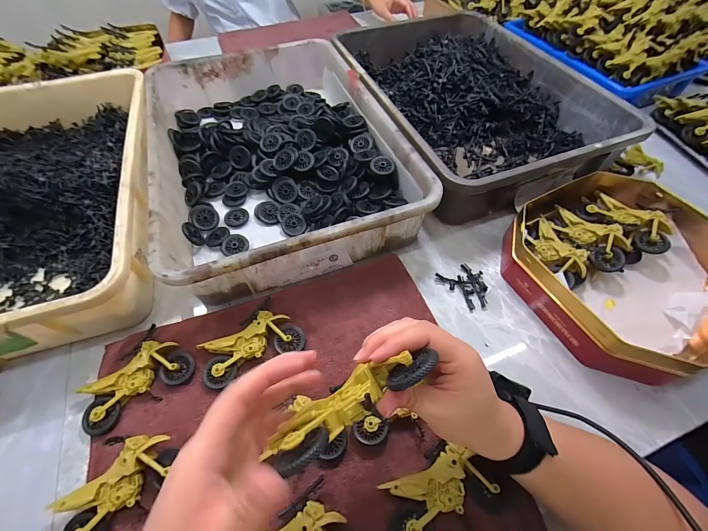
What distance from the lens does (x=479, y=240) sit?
1.588ft

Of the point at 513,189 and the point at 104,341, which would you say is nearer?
the point at 104,341

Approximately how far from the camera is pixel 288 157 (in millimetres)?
504

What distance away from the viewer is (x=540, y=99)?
62.6 centimetres

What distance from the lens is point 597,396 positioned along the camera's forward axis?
14.13 inches

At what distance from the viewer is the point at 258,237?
1.563 ft

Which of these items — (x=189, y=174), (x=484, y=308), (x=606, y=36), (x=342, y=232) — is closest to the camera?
(x=342, y=232)

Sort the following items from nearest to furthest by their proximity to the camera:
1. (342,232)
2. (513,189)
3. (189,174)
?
(342,232)
(513,189)
(189,174)

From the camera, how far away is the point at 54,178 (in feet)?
1.531

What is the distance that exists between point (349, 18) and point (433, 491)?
44.54 inches

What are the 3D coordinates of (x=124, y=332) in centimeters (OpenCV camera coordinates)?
(-29.1, 8.6, 40.0)

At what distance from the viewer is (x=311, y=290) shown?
1.397 feet

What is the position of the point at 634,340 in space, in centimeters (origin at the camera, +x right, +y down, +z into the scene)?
(35.0, 9.4, 39.6)

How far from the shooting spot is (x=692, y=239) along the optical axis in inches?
17.56

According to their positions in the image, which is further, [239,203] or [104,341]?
[239,203]

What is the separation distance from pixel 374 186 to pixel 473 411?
1.205 ft

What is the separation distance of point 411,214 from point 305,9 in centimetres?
134.2

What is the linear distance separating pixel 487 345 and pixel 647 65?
0.640 m

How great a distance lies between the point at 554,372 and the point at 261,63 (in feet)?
2.438

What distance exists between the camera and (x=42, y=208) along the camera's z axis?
0.454 meters

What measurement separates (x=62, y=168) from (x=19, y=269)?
15.9 cm

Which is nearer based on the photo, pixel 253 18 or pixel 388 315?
pixel 388 315

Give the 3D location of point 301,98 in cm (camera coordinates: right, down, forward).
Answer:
(-10.8, -34.5, 65.6)
